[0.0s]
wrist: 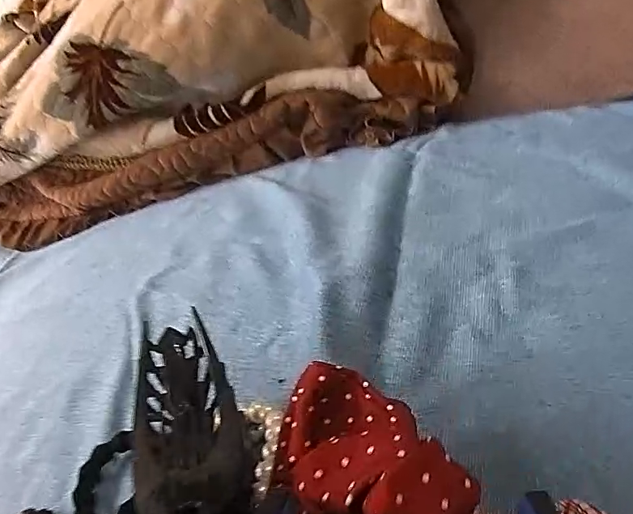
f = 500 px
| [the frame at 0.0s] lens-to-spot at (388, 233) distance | 27.7 centimetres |
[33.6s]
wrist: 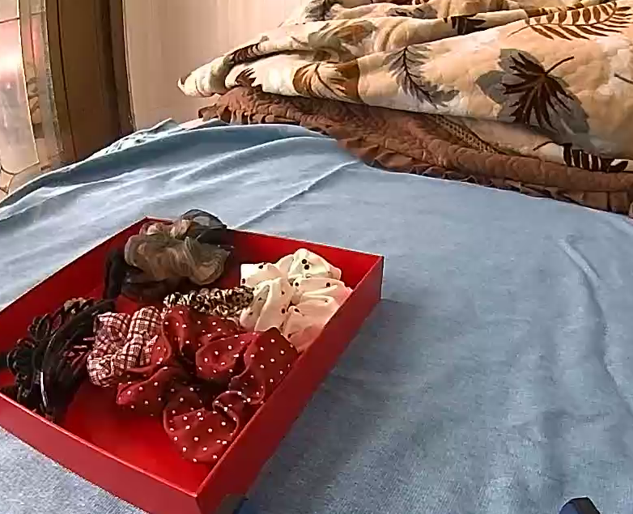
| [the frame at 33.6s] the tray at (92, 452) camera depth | 20.2 centimetres |
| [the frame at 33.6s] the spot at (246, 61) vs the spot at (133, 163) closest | the spot at (133, 163) |
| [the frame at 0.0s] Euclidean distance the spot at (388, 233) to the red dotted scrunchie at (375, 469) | 18.3 centimetres |
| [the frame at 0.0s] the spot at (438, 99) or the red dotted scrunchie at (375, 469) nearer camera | the red dotted scrunchie at (375, 469) |
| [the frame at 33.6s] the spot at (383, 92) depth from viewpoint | 65.6 centimetres |
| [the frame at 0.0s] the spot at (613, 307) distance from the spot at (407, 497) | 13.9 centimetres |
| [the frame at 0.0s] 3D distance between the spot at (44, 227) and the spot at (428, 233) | 46.2 centimetres |
